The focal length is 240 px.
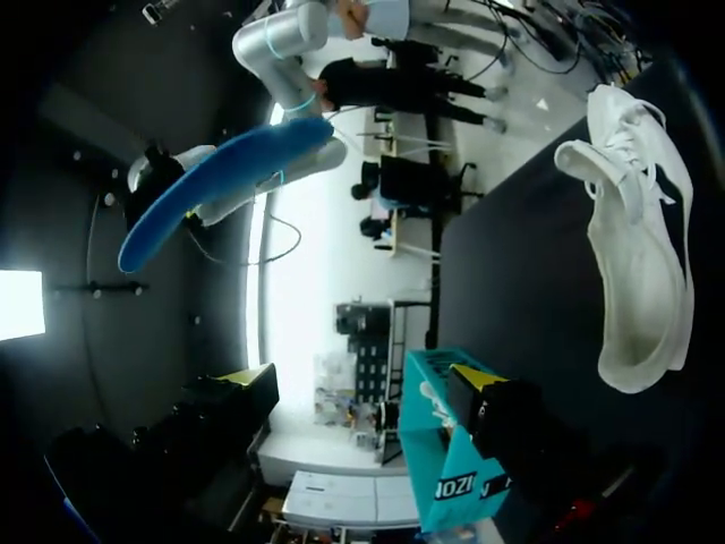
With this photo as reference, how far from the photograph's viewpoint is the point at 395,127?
2655mm

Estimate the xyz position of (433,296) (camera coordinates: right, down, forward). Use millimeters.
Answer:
(951, 248, 3136)

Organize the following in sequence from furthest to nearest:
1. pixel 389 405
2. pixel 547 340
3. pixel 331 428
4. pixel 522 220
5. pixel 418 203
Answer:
pixel 331 428 > pixel 389 405 > pixel 418 203 > pixel 522 220 > pixel 547 340

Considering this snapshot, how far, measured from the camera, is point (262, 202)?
2970 millimetres

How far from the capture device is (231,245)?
9.513 feet

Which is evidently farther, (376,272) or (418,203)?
(376,272)

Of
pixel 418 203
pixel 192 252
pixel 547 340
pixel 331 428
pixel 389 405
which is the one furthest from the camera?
pixel 331 428

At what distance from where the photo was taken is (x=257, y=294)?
306.6cm

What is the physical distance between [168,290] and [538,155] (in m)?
3.114

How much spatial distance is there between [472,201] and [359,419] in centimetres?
319.9

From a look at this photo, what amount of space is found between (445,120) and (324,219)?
2.217m

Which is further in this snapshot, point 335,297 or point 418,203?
point 335,297

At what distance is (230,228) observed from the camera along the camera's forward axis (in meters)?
2.887

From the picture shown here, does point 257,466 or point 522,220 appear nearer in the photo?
point 522,220

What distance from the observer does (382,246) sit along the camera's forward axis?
2716mm

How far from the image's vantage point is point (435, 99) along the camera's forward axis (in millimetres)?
1326

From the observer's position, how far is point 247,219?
107.27 inches

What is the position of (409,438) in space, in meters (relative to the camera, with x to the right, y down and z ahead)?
(0.140, 0.482, 0.596)

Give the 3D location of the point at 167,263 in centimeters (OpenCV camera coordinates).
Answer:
(-220.9, -16.4, 203.1)

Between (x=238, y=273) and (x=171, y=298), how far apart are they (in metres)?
1.055

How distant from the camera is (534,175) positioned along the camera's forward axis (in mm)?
305

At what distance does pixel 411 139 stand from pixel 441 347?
9.053ft

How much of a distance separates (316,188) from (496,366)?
3289mm
